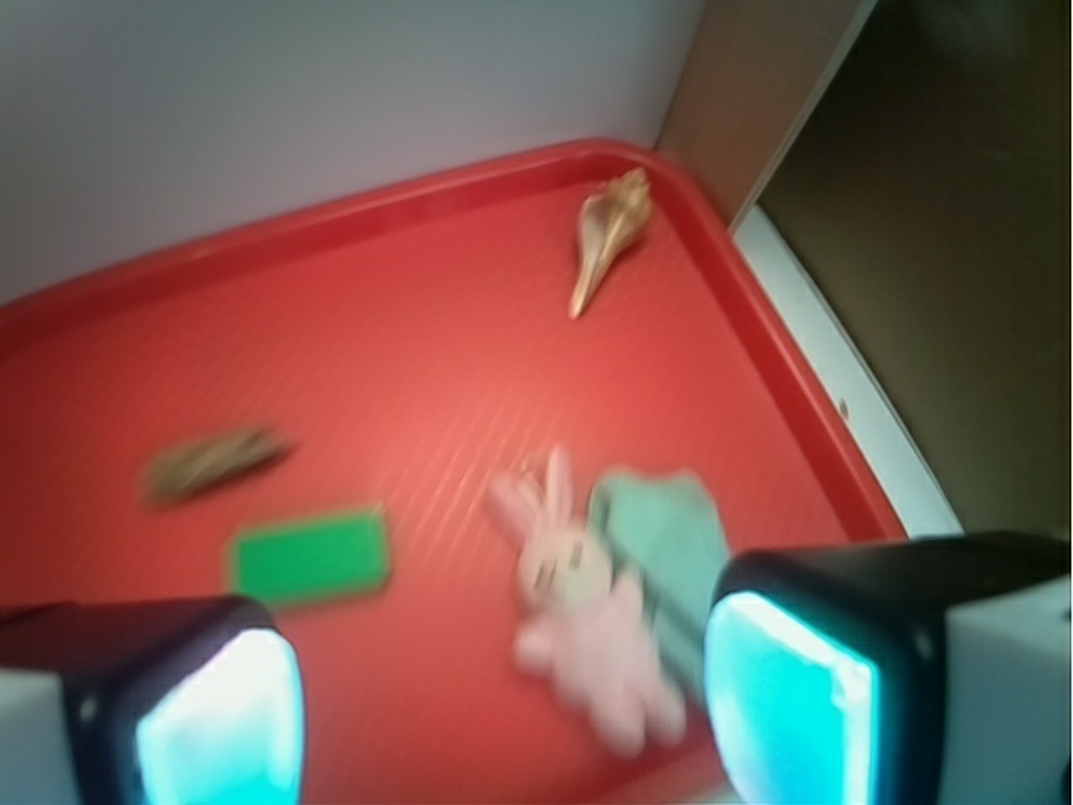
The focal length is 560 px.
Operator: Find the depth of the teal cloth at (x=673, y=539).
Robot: 22.5 cm
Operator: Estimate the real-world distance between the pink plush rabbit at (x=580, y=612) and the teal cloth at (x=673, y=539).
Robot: 4.9 cm
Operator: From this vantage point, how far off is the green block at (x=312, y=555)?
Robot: 22.8 cm
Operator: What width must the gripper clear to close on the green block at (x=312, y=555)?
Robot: 3.6 cm
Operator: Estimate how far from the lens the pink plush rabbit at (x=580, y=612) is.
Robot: 21.2 cm
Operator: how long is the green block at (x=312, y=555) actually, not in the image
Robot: 6.9 cm
